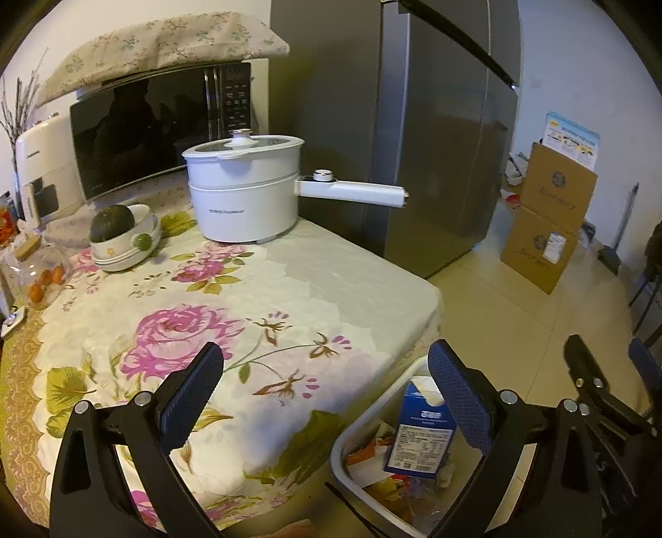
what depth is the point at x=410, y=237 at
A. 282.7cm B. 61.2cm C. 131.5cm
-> B
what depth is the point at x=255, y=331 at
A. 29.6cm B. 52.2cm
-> A
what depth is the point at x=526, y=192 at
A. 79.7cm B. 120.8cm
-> A
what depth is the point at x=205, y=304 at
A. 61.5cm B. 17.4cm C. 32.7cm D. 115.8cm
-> C
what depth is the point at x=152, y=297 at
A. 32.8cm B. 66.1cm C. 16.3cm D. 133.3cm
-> A
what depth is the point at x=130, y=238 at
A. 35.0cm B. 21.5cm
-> A
